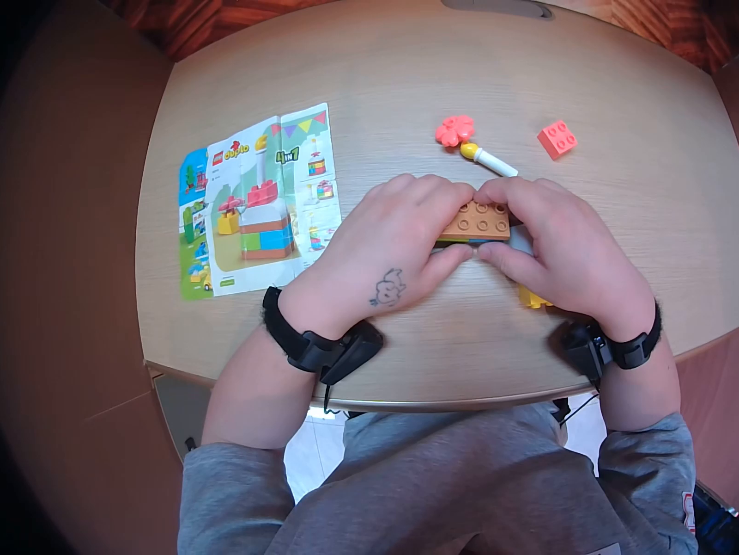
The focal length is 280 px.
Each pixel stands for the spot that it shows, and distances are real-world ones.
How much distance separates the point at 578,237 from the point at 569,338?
98 millimetres

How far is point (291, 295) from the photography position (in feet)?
0.709

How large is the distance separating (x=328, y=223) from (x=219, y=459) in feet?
0.885

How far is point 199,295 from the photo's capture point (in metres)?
0.318

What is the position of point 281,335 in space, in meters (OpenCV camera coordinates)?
(-0.070, 0.045, 0.212)

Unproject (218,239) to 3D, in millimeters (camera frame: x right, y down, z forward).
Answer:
(-186, -44, 311)

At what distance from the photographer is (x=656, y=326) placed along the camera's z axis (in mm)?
141

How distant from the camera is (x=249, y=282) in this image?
30.3cm

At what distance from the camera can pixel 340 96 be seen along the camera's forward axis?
27.9 cm

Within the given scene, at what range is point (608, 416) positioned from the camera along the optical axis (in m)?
0.208

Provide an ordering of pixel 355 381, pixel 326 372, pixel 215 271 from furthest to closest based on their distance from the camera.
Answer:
pixel 215 271
pixel 355 381
pixel 326 372

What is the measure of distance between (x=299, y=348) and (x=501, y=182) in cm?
19.3

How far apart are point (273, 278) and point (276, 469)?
8.16 inches

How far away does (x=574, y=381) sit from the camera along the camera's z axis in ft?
0.777

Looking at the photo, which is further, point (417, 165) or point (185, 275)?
point (185, 275)

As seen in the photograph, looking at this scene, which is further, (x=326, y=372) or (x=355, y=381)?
(x=355, y=381)

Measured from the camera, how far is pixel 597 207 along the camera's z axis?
227 millimetres

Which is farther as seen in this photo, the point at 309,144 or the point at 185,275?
the point at 185,275

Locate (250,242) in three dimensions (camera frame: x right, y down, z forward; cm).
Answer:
(-13.5, -3.8, 30.1)

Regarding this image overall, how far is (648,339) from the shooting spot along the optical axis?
0.464 feet

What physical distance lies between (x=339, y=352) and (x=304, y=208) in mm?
149

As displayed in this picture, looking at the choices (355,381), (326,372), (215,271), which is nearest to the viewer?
(326,372)

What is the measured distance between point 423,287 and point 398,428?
225 mm
